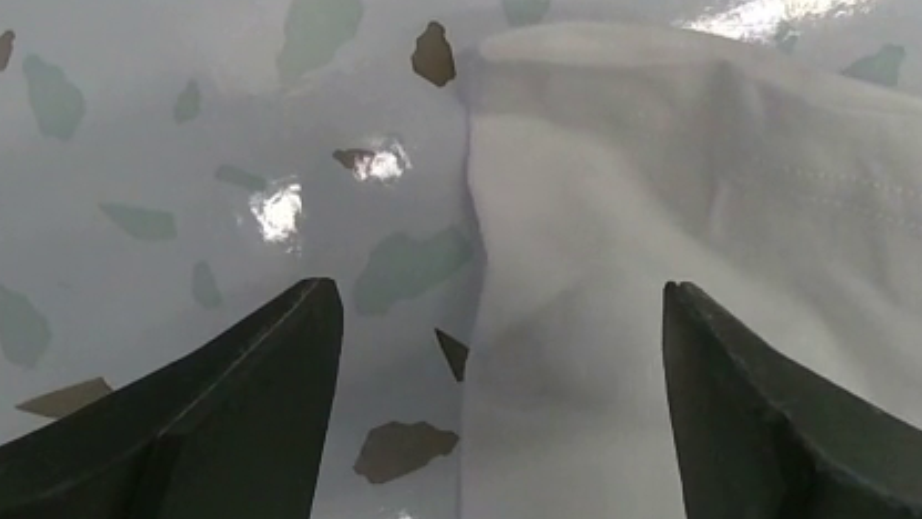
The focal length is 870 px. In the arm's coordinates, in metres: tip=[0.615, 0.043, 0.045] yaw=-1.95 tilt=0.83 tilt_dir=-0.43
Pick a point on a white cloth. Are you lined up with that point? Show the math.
White cloth: at (821, 233)
Going straight down, the gripper lands at: (496, 271)
Error right in the image ≈ 0.068 m
Error up in the image ≈ 0.008 m
Image right, in the arm's axes = (cos(yaw), sin(yaw)) = (cos(-1.95), sin(-1.95)) = (-0.370, -0.929)
Image up, in the arm's axes = (-sin(yaw), cos(yaw)) = (0.929, -0.370)
Move = error right × image right + error up × image up = 0.068 × (-0.370, -0.929) + 0.008 × (0.929, -0.370) = (-0.018, -0.066) m
Goal = tip + move = (0.615, 0.043) + (-0.018, -0.066) = (0.597, -0.023) m
Length of the move = √((-0.018)² + (-0.066)²) = 0.068 m
Lined up (within 0.02 m)? 0.068 ≥ 0.02, so no
